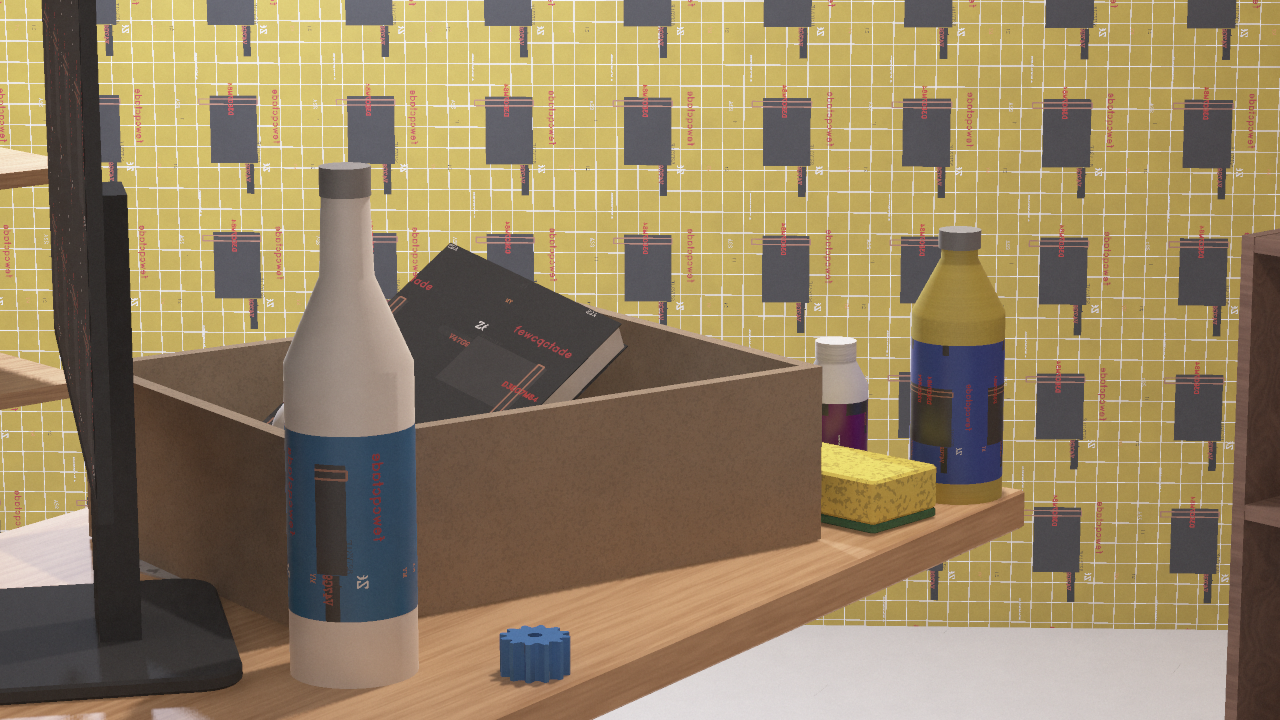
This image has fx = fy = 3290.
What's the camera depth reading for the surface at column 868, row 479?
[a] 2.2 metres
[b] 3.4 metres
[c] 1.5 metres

a

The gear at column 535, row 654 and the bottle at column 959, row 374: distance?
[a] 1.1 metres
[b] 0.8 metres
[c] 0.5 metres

c

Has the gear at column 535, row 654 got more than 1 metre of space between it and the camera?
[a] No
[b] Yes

b

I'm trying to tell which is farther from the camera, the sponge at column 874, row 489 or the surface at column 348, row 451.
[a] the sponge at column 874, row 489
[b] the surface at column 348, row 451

a

